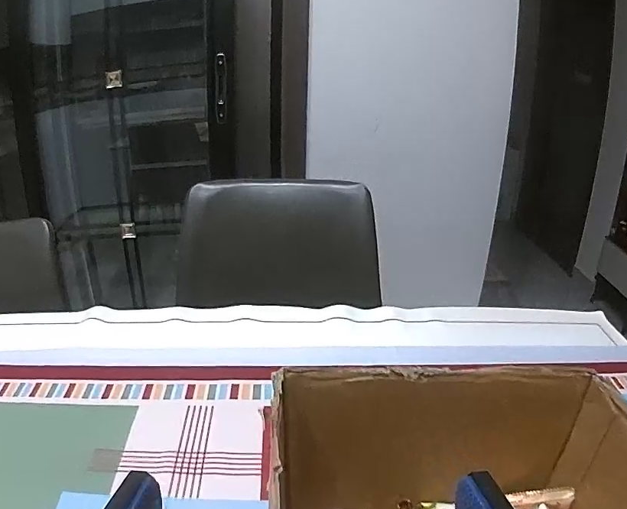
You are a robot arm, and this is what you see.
(1) Please give distance of the spot at 157,453 from the spot at 569,428. (Unit: mm) Roughly is fine. Leave out the unit.
Solution: 363
(2) The spot at 310,387 further away than the spot at 372,267? Write 1 for yes and 0 for no.
Solution: 0
(3) If you measured from the camera, would the spot at 157,453 or the spot at 569,428 be closer?
Solution: spot at 569,428
(4) Can you measure the spot at 140,51 to the spot at 372,267? (Unit: mm) Roughly is fine. Leave out the unit.
Solution: 993
(5) Depth-wise, which is further back, the spot at 324,102 or the spot at 273,264?
Solution: spot at 324,102
(6) Let me check the distance from the spot at 310,387 to the spot at 324,102. (Unit: mm) Roughly is fine. Leave out the unit.
Solution: 1110
(7) the depth at the spot at 140,51? (Unit: mm) Roughly is fine. Leave out the unit.
Solution: 1284
